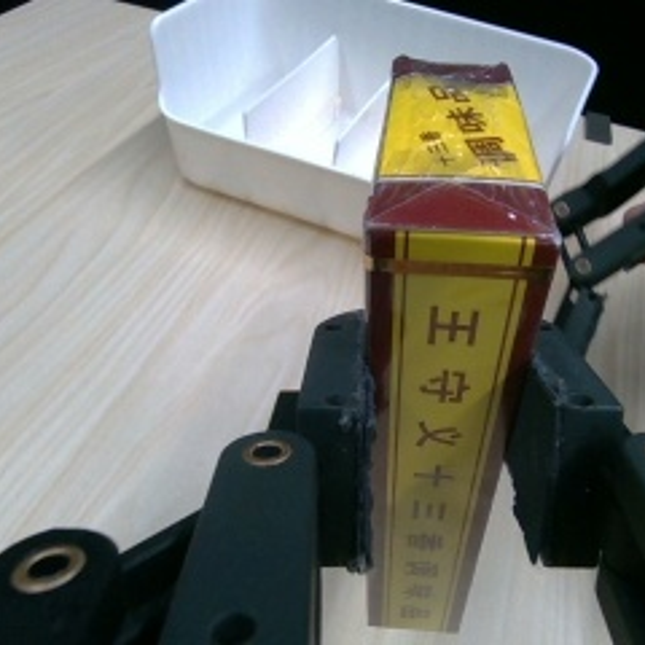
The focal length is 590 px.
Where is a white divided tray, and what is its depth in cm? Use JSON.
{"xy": [307, 87], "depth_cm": 37.6}
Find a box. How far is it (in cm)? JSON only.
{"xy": [463, 235], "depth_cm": 7.2}
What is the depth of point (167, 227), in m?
0.342
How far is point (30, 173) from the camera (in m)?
0.360
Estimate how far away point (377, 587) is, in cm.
13.7
